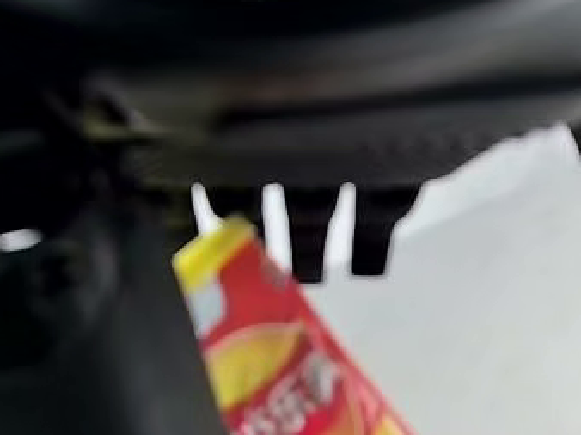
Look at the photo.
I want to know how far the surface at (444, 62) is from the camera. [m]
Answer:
0.057 m.
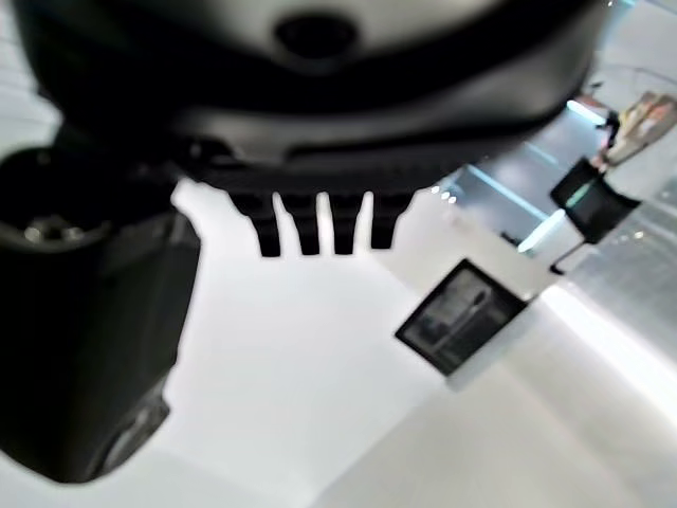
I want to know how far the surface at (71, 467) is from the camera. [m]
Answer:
0.067 m.
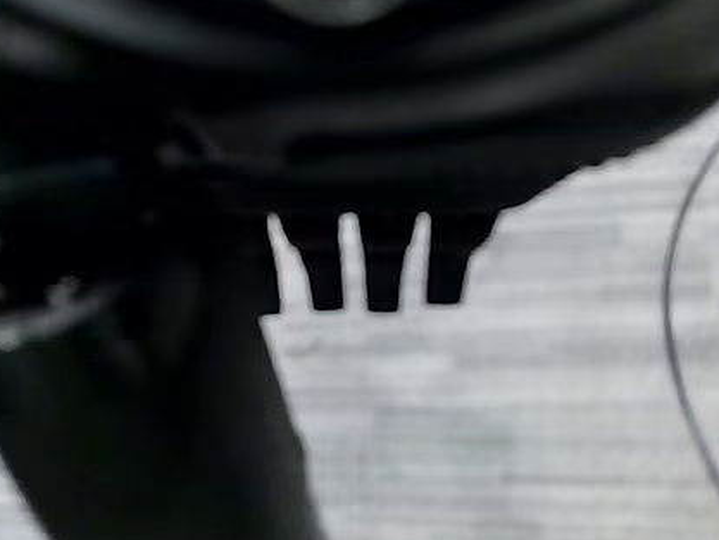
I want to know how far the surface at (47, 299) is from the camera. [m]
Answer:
0.062 m.
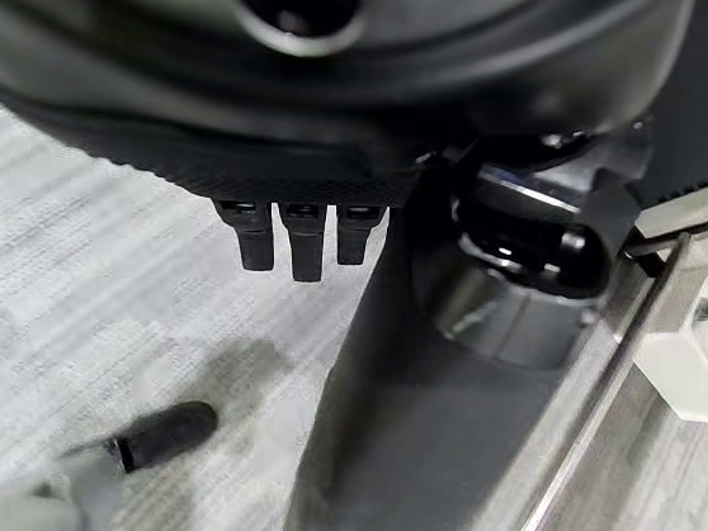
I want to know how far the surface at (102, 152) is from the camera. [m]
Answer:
0.069 m.
